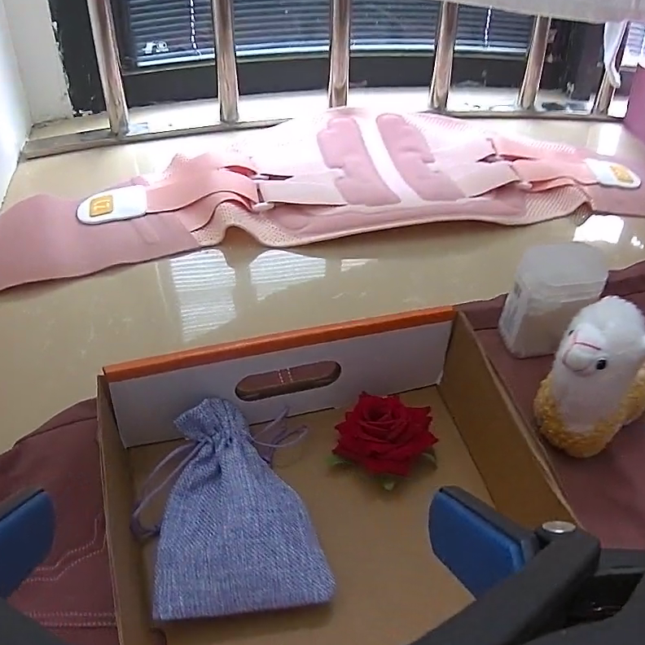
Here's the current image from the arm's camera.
Input: Tell me the distance between the red rose at (385, 433) and the lavender drawstring pouch at (236, 543).
A: 0.07 m
B: 0.18 m
C: 0.11 m
Output: C: 0.11 m
Input: When you look at this photo, can you tell me which of the two, the red rose or the pink back-support belt at (340, 172), is positioned farther away from the camera that took it?
A: the pink back-support belt
B: the red rose
Output: A: the pink back-support belt
Input: Between the cardboard box at (426, 356) and the lavender drawstring pouch, which is nearer the lens?
A: the cardboard box
B: the lavender drawstring pouch
Output: B: the lavender drawstring pouch
Input: Not the pixel distance, the real one: how far is the pink back-support belt at (340, 172) from the cardboard box at (426, 356)?
A: 0.14 m
B: 0.20 m
C: 0.29 m
Output: C: 0.29 m
Input: Would the red rose go between two walls 0.1 m apart?
A: Yes
B: No
Output: A: Yes
